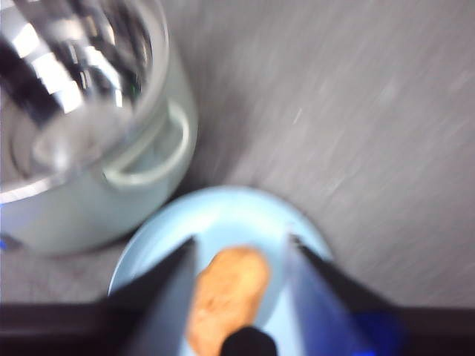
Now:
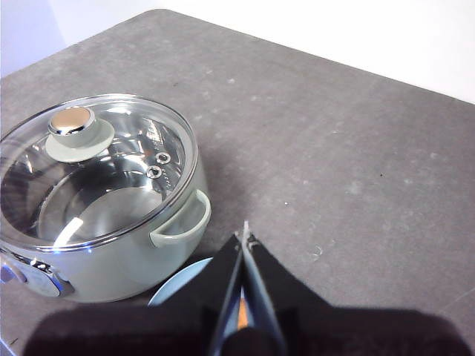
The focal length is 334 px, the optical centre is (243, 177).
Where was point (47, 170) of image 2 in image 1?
out of view
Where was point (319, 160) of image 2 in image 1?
[342, 55]
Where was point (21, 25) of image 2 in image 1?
out of view
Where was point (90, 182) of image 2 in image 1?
[38, 96]
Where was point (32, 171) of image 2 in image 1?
out of view
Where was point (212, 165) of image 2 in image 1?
[201, 67]
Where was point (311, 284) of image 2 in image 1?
[328, 220]
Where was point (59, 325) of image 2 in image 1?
on the gripper
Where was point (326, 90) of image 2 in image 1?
out of view
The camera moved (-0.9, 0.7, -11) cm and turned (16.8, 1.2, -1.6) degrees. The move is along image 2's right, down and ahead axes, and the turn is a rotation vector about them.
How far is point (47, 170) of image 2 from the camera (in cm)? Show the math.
Match in image 1: out of view, so can't triangulate
Depth ≈ 43.2 cm
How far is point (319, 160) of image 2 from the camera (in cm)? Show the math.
Match in image 1: (342, 55)
Lens distortion: small
Corrected for the turn = (342, 55) rotated by (-16.8, -1.2, 1.6) degrees = (331, 161)
Disparity in x = 331 - 319 = 12 px
Pixels from centre = 331 - 243 = 88 px
Depth = (focal length × move right - pixels from centre × move ahead) / disparity = (334 × (-0.9) - 88 × (-11)) / 12 = (-300.6 - (-968)) / 12 = 667.4 / 12 = 55.6 cm
